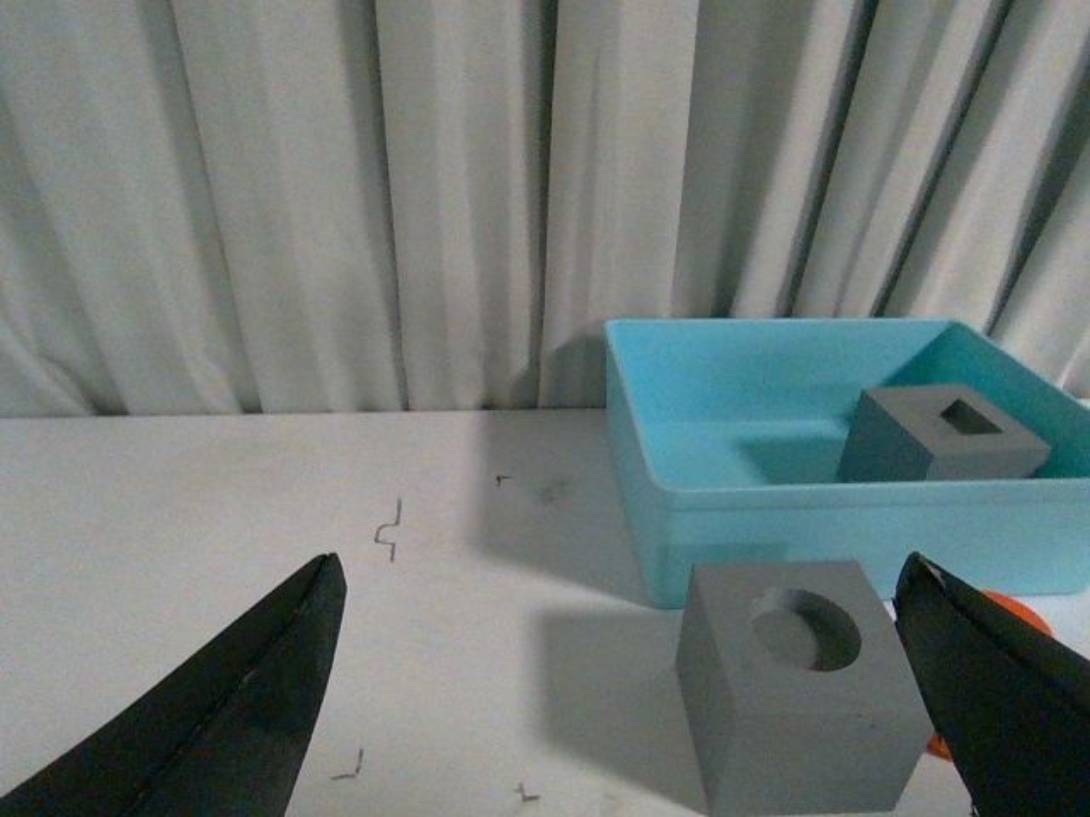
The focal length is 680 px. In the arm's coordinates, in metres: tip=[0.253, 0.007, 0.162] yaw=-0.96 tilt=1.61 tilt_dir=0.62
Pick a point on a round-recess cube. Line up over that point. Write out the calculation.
Round-recess cube: pixel (804, 698)
Spot straight below the gripper: below the image
Offset right in the image ≈ 0.105 m
Offset up in the image ≈ 0.116 m
Image right, in the arm's axes = (cos(yaw), sin(yaw)) = (cos(-0.96), sin(-0.96)) = (0.574, -0.819)
Image up, in the arm's axes = (-sin(yaw), cos(yaw)) = (0.819, 0.574)
Move = offset right × image right + offset up × image up = 0.105 × (0.574, -0.819) + 0.116 × (0.819, 0.574) = (0.155, -0.019) m
Goal = tip + move = (0.253, 0.007) + (0.155, -0.019) = (0.408, -0.012) m
Length of the move = √(0.155² + (-0.019)²) = 0.156 m
Already lined up (within 0.02 m)? 0.156 ≥ 0.02, so no
